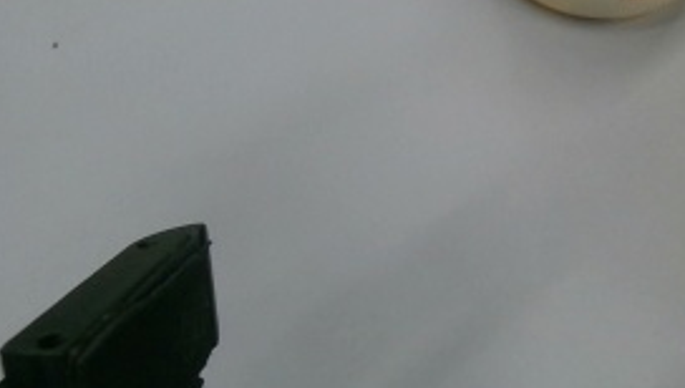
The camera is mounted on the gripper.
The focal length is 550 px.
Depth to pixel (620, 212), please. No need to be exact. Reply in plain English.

Roughly 195 millimetres.

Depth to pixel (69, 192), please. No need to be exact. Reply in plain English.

Roughly 225 millimetres.

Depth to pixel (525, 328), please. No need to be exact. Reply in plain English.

Roughly 177 millimetres.

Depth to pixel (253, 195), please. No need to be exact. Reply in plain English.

Roughly 215 millimetres.

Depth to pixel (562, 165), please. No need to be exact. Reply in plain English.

Roughly 208 millimetres.

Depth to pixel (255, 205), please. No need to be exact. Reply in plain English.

Roughly 213 millimetres.

